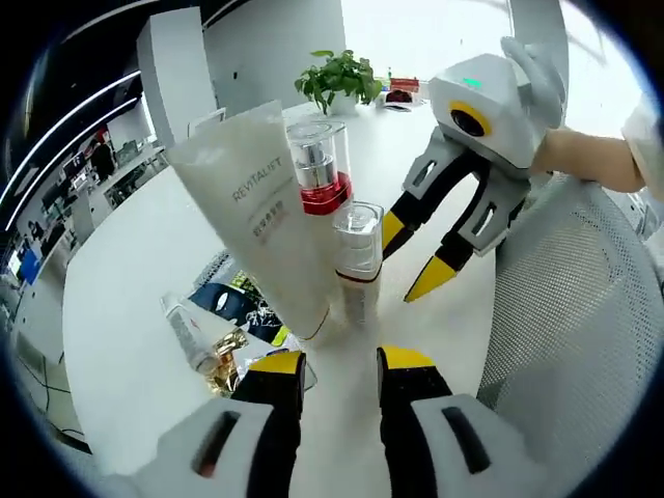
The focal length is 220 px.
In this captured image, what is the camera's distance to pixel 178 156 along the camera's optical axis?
5.0 centimetres

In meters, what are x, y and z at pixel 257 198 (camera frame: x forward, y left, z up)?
(0.084, 0.032, 0.020)

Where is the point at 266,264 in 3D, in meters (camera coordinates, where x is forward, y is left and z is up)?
(0.097, 0.033, -0.007)

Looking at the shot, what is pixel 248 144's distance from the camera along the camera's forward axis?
2.90 inches

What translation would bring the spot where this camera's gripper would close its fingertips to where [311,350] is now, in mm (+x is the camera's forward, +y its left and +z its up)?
(62, 21, -44)

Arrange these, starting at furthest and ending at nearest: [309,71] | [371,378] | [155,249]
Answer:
[309,71] → [155,249] → [371,378]

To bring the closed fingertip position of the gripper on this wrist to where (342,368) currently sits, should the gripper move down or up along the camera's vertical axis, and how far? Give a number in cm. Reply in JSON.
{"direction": "down", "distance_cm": 5.5}

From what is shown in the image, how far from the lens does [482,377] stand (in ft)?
0.490

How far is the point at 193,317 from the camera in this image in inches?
8.42

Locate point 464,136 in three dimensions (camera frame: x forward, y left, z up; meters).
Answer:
(0.113, -0.084, 0.074)

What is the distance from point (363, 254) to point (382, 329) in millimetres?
105

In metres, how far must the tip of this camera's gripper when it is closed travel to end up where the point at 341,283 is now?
0.037

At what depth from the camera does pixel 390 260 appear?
0.830 feet

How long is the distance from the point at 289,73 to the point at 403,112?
208.1cm

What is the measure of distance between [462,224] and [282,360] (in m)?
0.140

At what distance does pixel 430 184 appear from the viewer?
153 millimetres

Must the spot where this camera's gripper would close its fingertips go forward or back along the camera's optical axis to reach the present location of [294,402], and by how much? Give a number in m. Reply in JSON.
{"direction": "back", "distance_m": 0.060}

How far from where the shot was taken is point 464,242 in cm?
13.4

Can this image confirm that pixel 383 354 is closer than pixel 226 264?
Yes

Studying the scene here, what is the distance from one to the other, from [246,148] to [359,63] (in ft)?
3.329

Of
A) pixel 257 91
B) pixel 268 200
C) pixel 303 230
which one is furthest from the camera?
pixel 257 91

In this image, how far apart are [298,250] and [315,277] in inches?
1.29

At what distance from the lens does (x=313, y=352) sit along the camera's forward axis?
0.607ft

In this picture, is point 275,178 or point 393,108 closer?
point 275,178

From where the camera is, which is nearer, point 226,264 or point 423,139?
point 226,264

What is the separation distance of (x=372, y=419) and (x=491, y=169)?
0.691ft

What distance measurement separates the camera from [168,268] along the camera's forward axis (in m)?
0.277
